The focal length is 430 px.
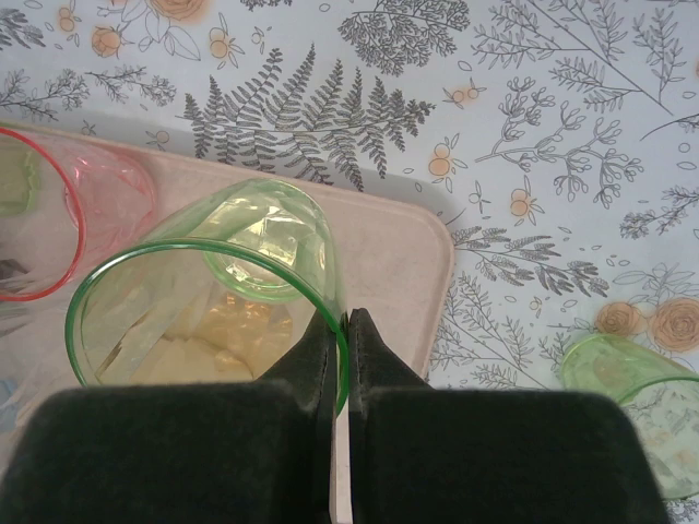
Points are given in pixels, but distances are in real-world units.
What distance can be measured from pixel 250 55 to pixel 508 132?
16.6 cm

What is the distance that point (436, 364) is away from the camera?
0.30 m

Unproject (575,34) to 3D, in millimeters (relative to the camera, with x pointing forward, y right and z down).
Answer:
(249, 131, -133)

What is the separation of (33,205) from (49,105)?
0.07 metres

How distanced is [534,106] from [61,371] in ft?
1.25

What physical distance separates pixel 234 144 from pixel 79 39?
116mm

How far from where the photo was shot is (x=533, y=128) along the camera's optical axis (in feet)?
0.86

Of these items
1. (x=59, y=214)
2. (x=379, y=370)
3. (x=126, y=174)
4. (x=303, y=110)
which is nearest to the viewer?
(x=379, y=370)

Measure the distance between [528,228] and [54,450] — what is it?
0.28m

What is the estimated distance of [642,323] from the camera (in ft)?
0.94

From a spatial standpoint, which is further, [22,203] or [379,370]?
[22,203]

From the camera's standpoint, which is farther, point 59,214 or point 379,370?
point 59,214

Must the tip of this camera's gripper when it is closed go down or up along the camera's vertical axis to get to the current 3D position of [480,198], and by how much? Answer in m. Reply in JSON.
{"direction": "up", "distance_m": 0.059}

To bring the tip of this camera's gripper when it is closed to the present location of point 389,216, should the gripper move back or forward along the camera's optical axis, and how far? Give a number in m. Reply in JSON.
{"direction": "forward", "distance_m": 0.129}

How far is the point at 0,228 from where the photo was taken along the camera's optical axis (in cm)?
29.9

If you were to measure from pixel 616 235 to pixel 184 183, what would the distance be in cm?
28.4

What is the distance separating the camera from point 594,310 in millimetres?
287

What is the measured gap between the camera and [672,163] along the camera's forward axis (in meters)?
0.26

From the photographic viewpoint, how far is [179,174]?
0.923ft

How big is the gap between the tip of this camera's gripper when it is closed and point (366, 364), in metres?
0.06

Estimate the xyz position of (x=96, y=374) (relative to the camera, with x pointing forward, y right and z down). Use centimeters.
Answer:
(13.4, -8.0, 3.6)

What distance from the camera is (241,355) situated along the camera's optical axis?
172mm

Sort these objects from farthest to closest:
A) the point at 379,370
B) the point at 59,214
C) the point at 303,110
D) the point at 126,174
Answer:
the point at 59,214, the point at 303,110, the point at 126,174, the point at 379,370

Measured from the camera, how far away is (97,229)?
0.21 meters

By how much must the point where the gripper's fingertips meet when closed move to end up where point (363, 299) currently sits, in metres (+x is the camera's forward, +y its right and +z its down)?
(0.144, 0.010, 0.008)

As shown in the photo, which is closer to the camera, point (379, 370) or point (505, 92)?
point (379, 370)

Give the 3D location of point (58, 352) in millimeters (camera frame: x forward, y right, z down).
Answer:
(319, -220, 69)
